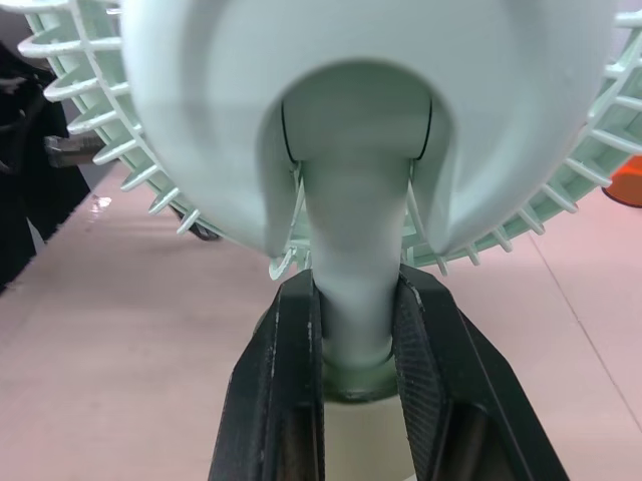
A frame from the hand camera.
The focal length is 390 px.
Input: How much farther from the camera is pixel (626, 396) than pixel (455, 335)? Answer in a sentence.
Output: Pixel (626, 396) is farther from the camera than pixel (455, 335) by 14.3cm.
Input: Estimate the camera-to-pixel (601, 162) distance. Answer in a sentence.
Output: The distance from the camera to pixel (601, 162) is 8.3cm.
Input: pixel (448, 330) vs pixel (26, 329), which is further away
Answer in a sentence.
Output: Depth comparison of pixel (448, 330) and pixel (26, 329): the farther is pixel (26, 329).
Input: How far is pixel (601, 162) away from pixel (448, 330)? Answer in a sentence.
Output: As the crow flies, pixel (601, 162) to pixel (448, 330) is 5.3cm.
